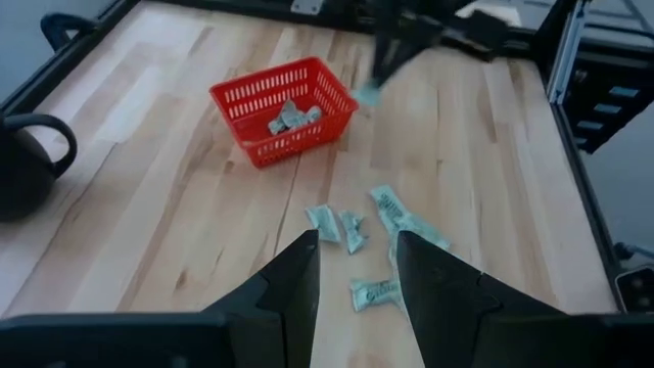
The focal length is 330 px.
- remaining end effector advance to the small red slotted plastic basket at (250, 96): 35 cm
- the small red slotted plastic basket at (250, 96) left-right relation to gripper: left
